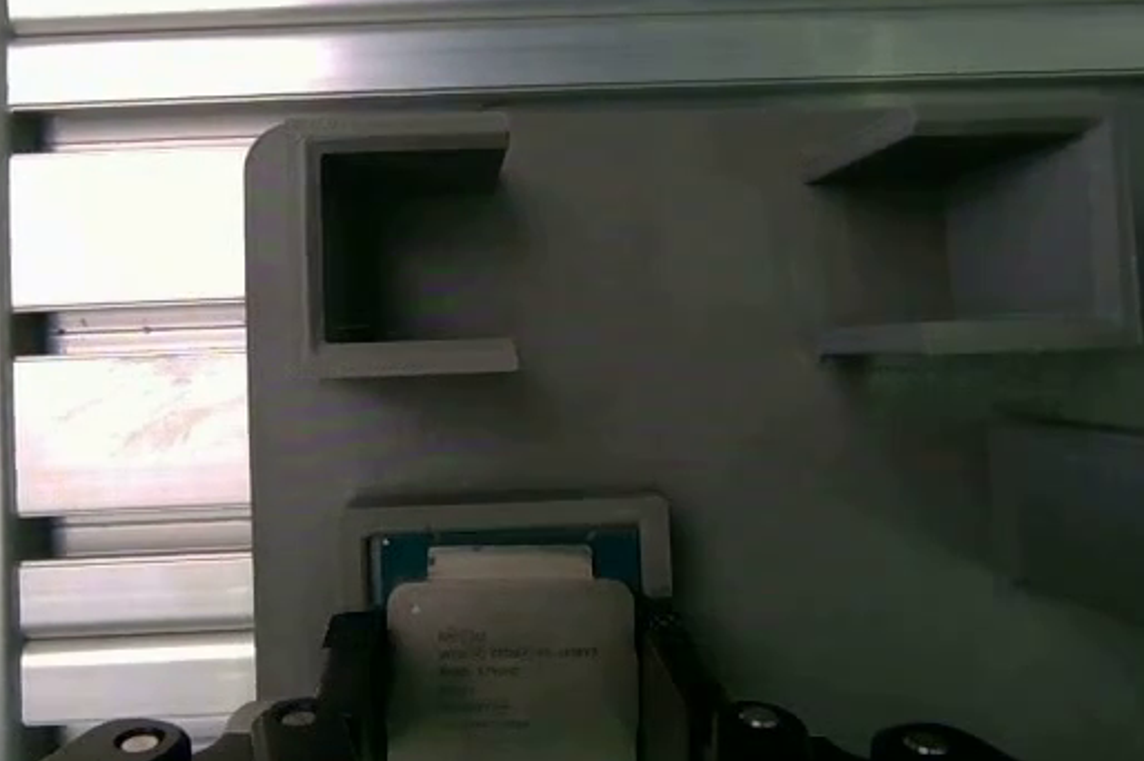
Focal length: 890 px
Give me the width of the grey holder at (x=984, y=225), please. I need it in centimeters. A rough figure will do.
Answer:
5 cm.
